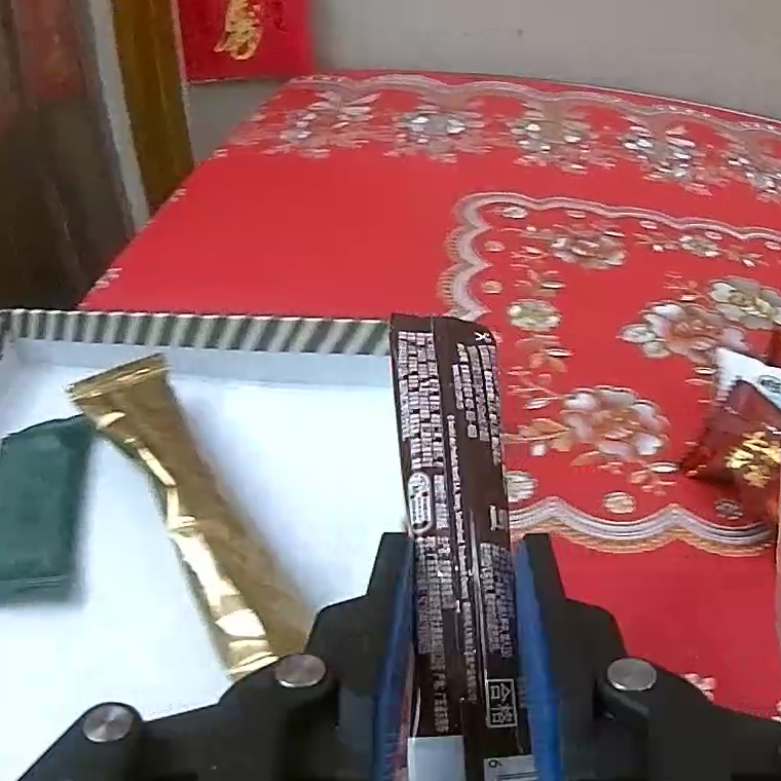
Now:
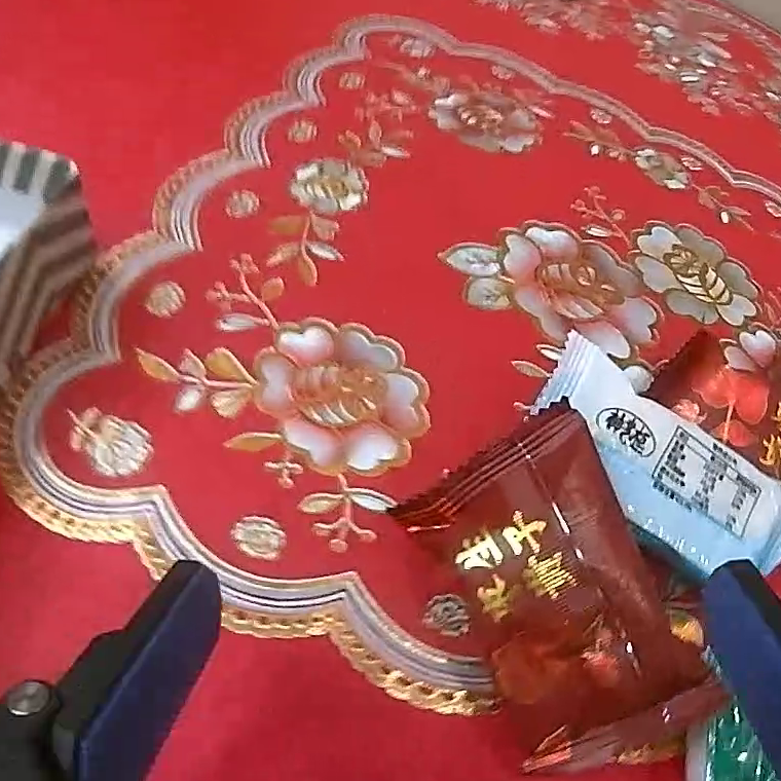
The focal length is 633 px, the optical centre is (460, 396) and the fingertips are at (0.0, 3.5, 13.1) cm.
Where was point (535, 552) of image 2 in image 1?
[765, 445]
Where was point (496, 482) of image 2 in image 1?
[724, 430]
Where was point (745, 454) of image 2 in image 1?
out of view
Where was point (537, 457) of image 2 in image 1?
[739, 410]
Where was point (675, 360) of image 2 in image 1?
[768, 349]
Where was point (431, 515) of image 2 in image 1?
[700, 458]
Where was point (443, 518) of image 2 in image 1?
[707, 457]
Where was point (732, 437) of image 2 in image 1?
out of view
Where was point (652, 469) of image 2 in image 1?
out of view
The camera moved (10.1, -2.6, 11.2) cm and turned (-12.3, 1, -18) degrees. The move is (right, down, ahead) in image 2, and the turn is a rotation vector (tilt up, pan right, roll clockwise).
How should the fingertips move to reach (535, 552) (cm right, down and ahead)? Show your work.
Match in image 1: (765, 445)
Lens distortion: too large to triangulate
Estimated depth ≈ 13.1 cm
Right of the camera = (x − centre x) × depth / focal length = (535 − 460) × 13.1 / 633 = 1.6 cm
Down from the camera = (y − centre y) × depth / focal length = (552 − 396) × 13.1 / 633 = 3.2 cm
From the fingertips = (right, down, depth) − fingertips = (1.6, 3.2, 13.1) − (0.0, 3.5, 13.1) = (1.6, -0.3, 0.0) cm
Between the fingers? yes
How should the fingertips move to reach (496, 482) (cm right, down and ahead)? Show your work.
Match in image 1: (724, 430)
Lens distortion: too large to triangulate
Estimated depth ≈ 14.3 cm
Right of the camera = (x − centre x) × depth / focal length = (496 − 460) × 14.3 / 633 = 0.8 cm
Down from the camera = (y − centre y) × depth / focal length = (482 − 396) × 14.3 / 633 = 1.9 cm
From the fingertips = (right, down, depth) − fingertips = (0.8, 1.9, 14.3) − (0.0, 3.5, 13.1) = (0.8, -1.6, 1.2) cm
Between the fingers? no
